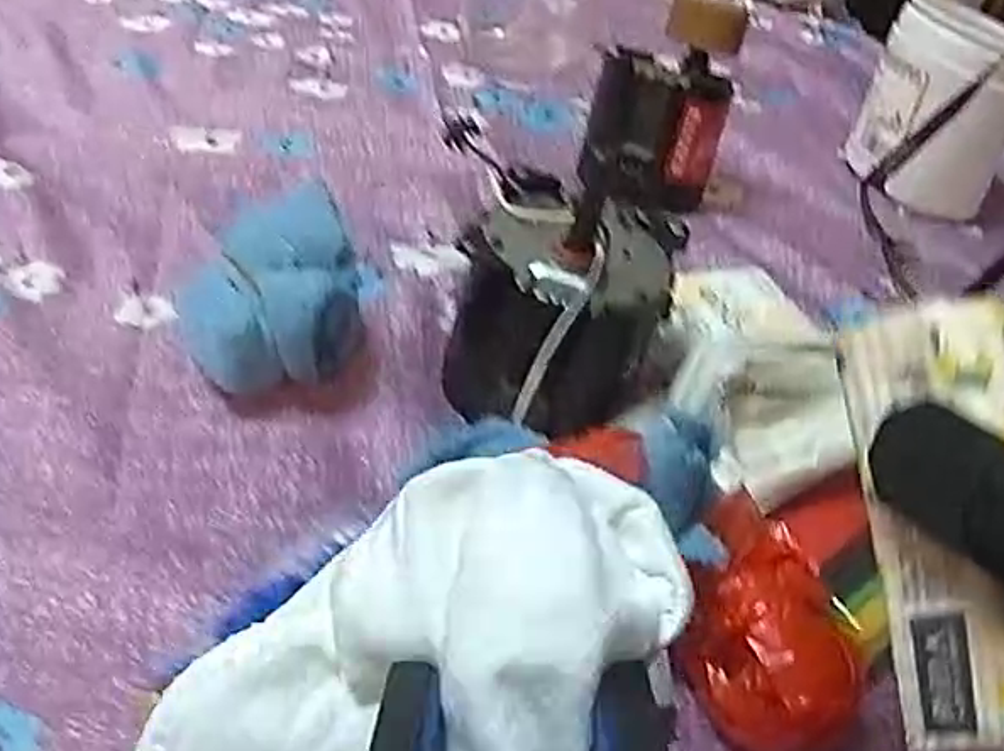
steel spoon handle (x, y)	Can't see any steel spoon handle
the red plastic bag depth from viewpoint (mm)	216
the white cloth near (x=507, y=621) distance from viewpoint (mm)	111
lens-to-black motor near (x=557, y=334) distance (mm)	267
pixel of the blue sock ball	(x=278, y=300)
